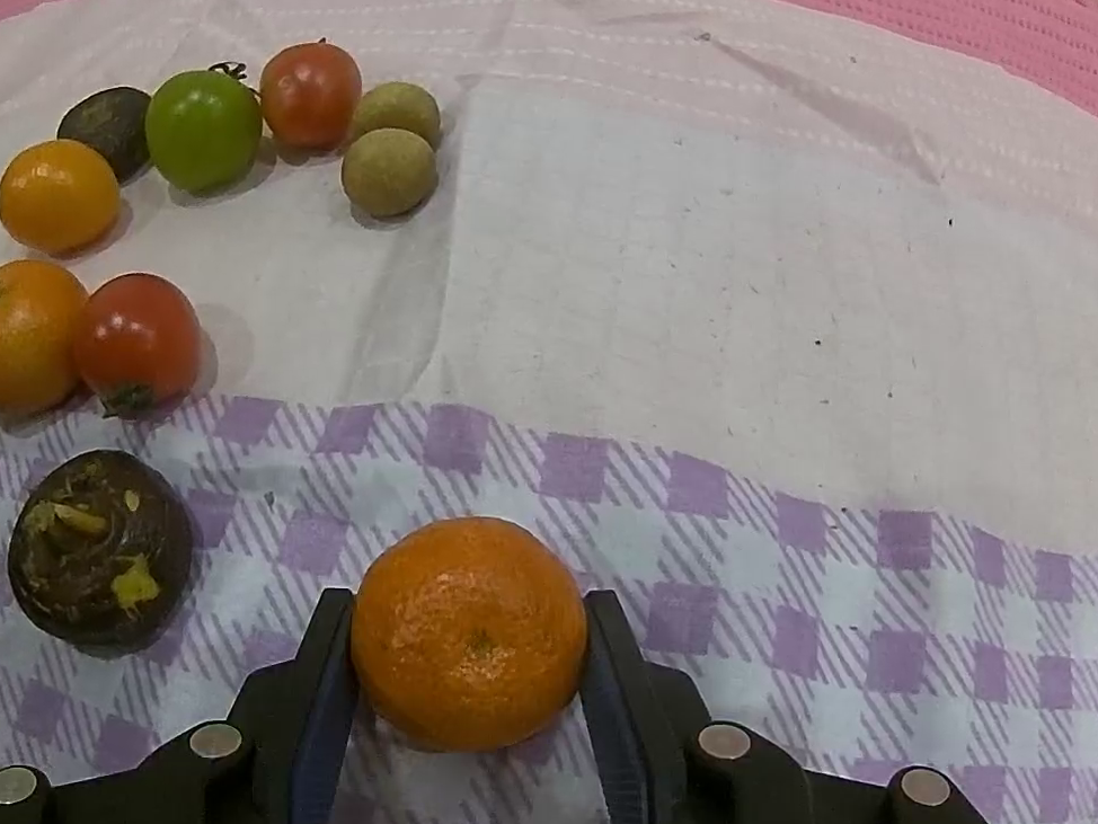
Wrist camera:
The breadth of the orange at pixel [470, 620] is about 36 mm.
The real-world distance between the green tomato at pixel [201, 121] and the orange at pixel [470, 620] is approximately 153 mm.
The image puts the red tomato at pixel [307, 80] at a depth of 178 mm.
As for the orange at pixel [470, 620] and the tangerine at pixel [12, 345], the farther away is the tangerine.
